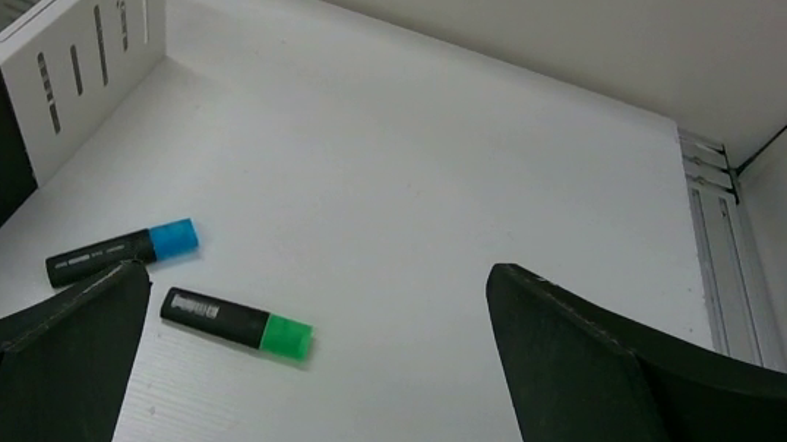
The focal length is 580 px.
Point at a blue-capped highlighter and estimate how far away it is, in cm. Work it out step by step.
Location: (167, 240)
Endpoints: (47, 272), (195, 233)
Apparent size = sqrt((195 - 47)**2 + (272 - 233)**2) = 153 px
True size ~ 10.4 cm
Depth = focal length * true size / apparent size = 580 * 10.4 / 153 = 39.4 cm
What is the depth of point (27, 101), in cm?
38.3
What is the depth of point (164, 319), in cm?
40.0
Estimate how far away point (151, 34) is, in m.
0.510
